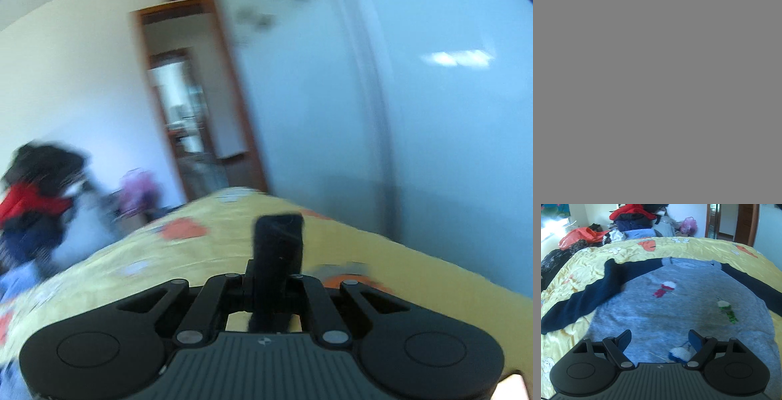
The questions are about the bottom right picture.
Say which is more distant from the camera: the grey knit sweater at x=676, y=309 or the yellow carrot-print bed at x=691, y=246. yellow carrot-print bed
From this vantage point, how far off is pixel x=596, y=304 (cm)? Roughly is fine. 24
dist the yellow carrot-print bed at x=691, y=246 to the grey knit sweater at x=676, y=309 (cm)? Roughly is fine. 39
